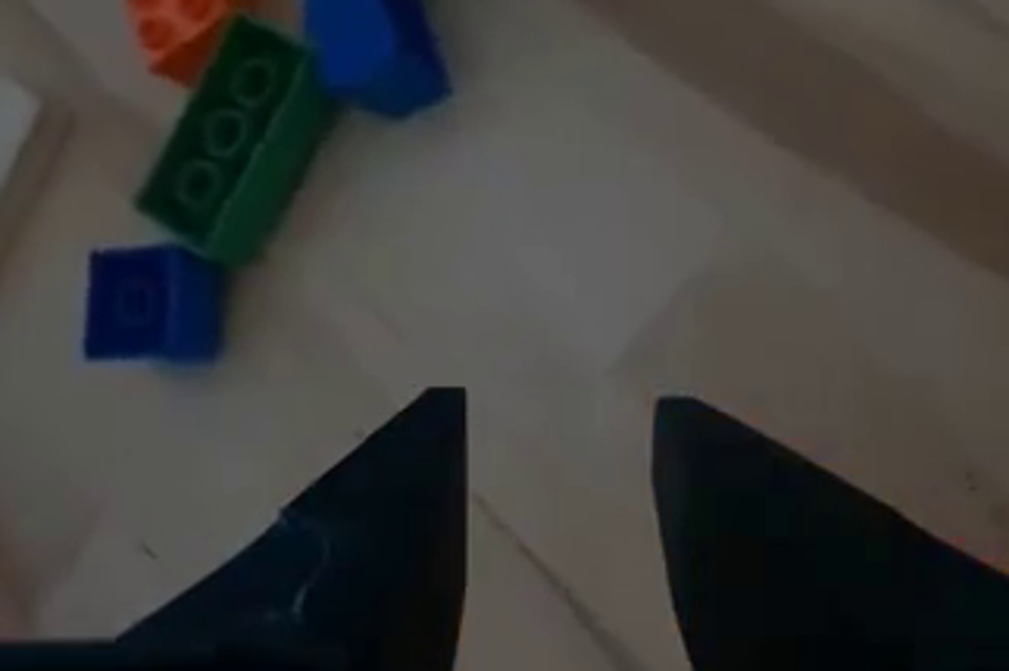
Edge to edge, the blue brick at (157, 285) spans four centimetres.
Seen from the camera, of the wooden block at (4, 157) and the blue brick at (157, 285) the further one is the wooden block.
The distance from the camera to the green brick at (260, 110) is twenty-eight centimetres.
From the green brick at (260, 110) to the blue brick at (157, 285) it is six centimetres.
